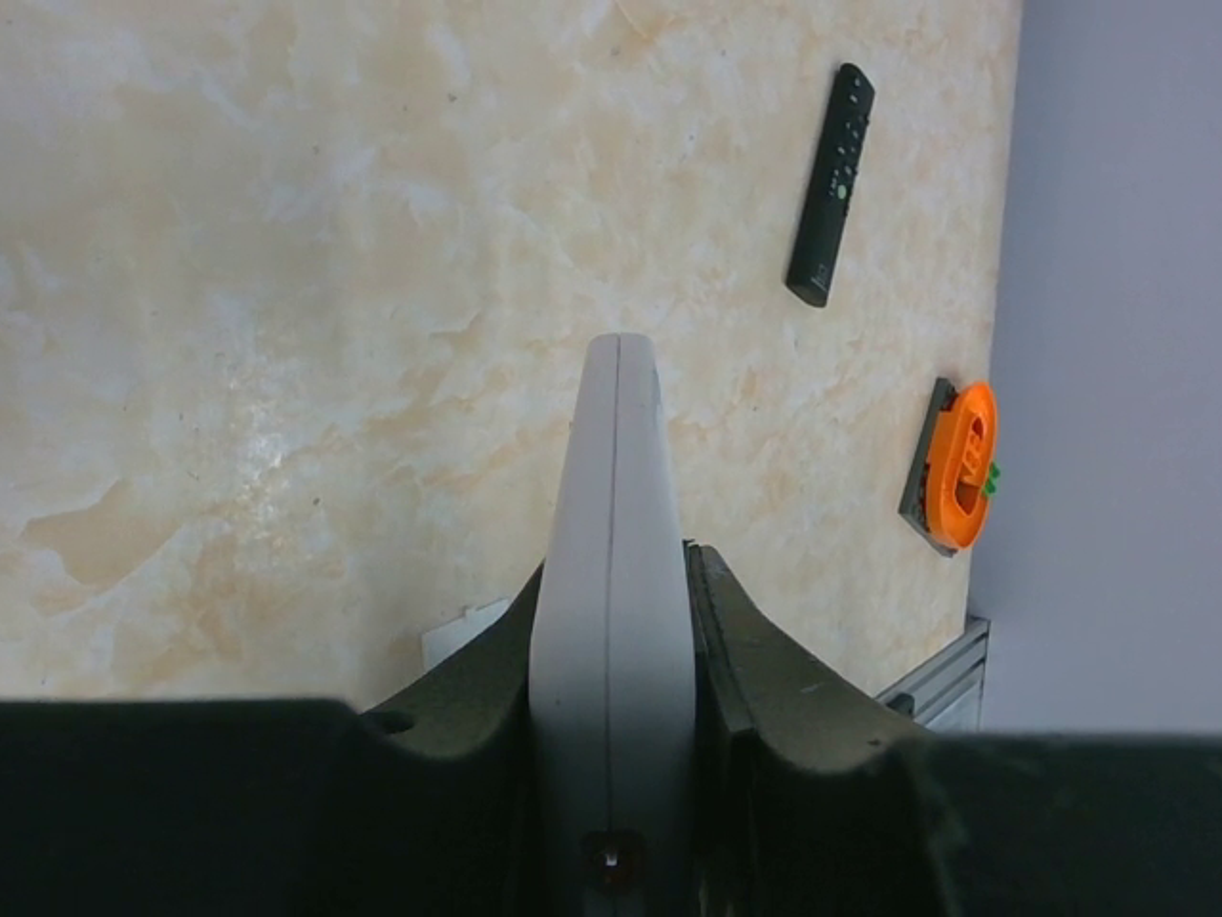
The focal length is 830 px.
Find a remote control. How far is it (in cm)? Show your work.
Pixel: (827, 201)
Edge pixels: (804, 299), (858, 69)
Size in pixels = √((858 - 804)² + (299 - 69)²) = 236 px
Actual size ≈ 15.5 cm
Distance from the camera = focal length · actual size / size in pixels = 830 · 15.5 / 236 = 54.5 cm
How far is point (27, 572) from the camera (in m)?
0.24
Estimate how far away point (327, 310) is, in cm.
29.6
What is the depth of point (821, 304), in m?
0.54
